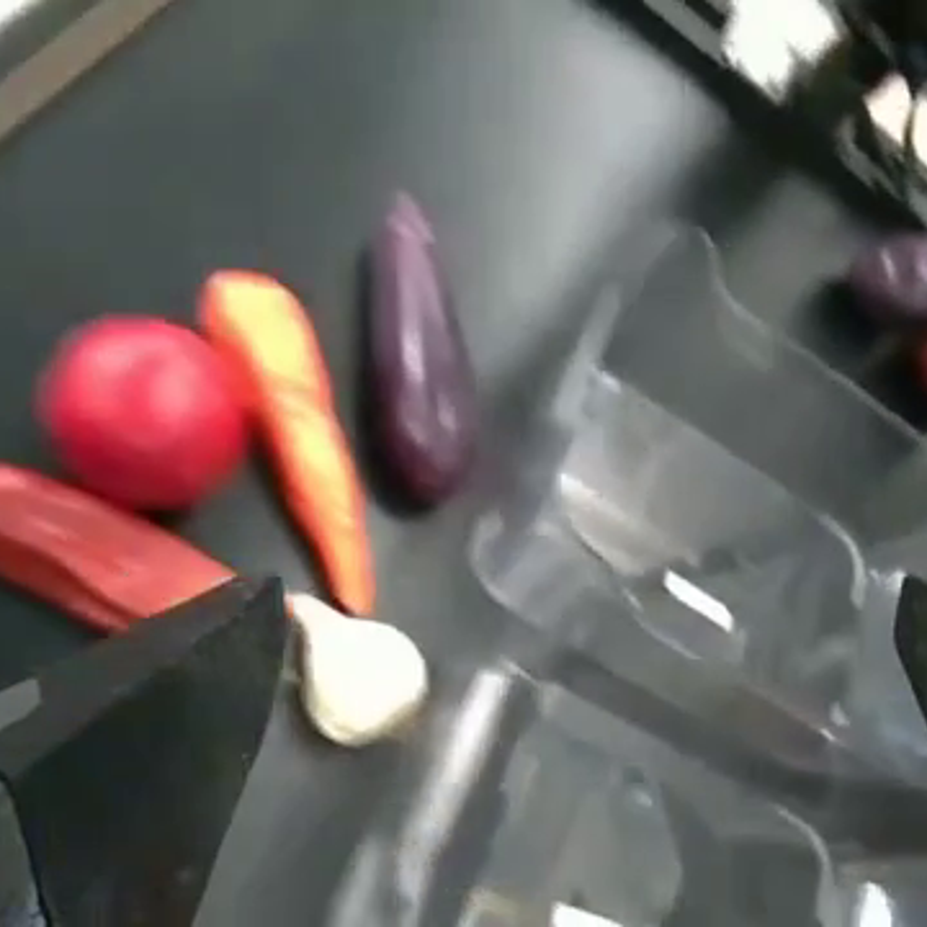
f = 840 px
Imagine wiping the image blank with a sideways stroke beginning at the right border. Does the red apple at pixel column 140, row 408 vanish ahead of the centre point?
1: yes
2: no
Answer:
2
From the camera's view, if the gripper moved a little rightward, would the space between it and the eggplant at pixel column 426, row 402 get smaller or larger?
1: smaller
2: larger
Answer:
2
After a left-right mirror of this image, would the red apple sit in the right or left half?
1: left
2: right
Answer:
2
